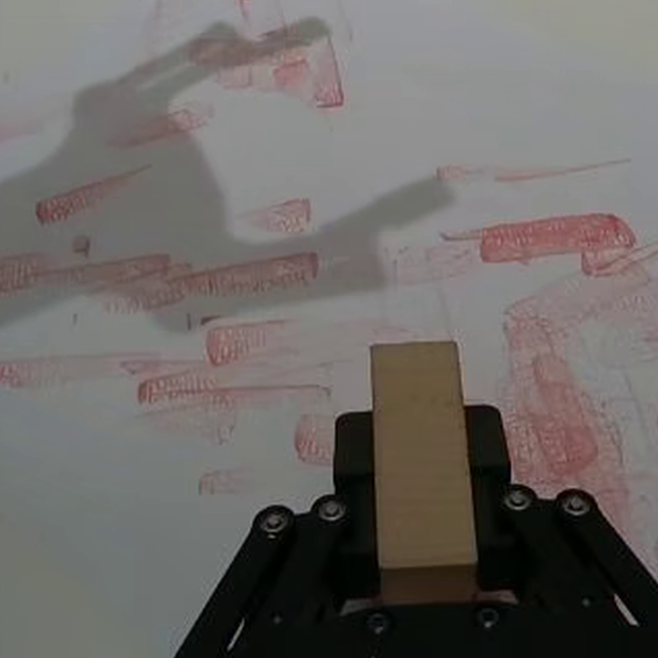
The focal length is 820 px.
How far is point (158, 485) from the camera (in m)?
0.23
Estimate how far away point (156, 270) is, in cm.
26.4
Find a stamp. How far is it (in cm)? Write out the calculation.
Position in the image: (419, 408)
Opposite edges: (376, 474), (469, 470)
Size in the image = sqrt((469 - 376)^2 + (474 - 470)^2) = 93 px
Actual size: about 1.7 cm
Depth = focal length * actual size / size in the image = 820 * 1.7 / 93 = 15.0 cm
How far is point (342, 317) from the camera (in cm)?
24.9
